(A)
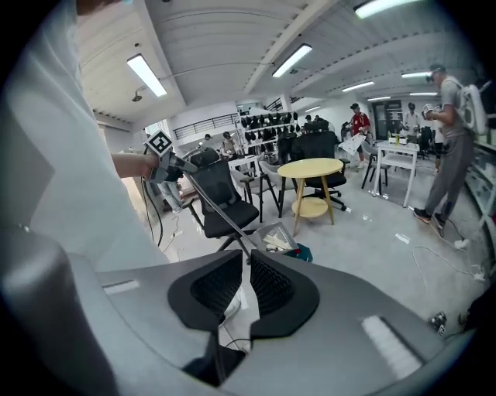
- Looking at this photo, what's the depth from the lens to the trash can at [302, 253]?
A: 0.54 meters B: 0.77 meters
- B: 0.77 meters
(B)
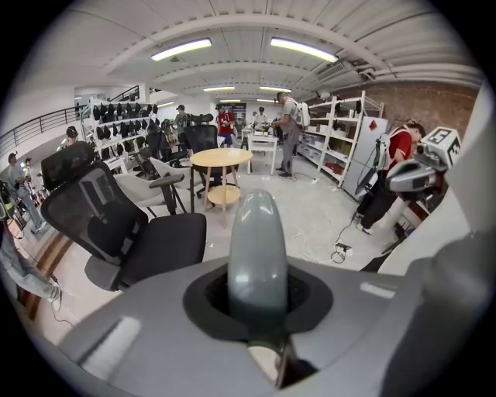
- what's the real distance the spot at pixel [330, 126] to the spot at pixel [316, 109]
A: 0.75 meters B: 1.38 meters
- B: 1.38 meters
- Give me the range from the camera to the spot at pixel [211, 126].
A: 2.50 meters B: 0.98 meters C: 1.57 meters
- C: 1.57 meters
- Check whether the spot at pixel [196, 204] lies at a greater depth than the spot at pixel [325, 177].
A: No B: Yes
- A: No
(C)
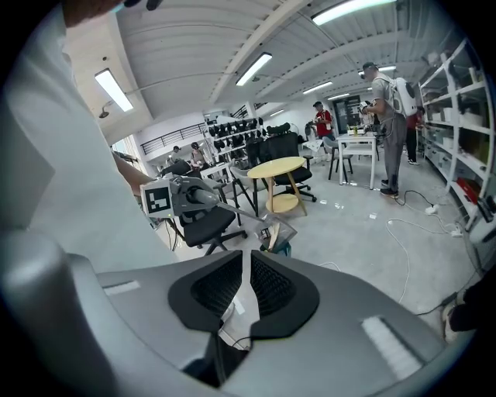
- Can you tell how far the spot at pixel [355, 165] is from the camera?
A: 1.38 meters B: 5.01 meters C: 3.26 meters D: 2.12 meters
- D: 2.12 meters
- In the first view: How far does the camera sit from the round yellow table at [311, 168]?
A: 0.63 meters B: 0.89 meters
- B: 0.89 meters
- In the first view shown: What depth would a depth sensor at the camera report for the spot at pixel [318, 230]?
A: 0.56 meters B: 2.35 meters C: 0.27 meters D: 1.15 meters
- D: 1.15 meters
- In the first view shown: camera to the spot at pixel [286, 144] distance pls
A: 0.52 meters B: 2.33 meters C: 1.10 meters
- B: 2.33 meters
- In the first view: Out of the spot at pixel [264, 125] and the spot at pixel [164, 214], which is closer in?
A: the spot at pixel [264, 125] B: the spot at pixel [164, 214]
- B: the spot at pixel [164, 214]
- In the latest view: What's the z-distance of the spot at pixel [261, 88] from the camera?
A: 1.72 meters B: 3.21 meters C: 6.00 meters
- B: 3.21 meters
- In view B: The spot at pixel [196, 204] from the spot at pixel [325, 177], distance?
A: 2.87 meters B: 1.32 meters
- A: 2.87 meters
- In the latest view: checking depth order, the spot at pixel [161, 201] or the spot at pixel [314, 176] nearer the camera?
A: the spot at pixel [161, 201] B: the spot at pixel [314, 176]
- A: the spot at pixel [161, 201]
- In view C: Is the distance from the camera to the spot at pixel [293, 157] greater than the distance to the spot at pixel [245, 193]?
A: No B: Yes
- A: No
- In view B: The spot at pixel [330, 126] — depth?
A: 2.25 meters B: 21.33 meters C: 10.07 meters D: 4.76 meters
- A: 2.25 meters
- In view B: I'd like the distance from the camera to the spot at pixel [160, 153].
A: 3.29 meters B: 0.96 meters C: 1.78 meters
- C: 1.78 meters
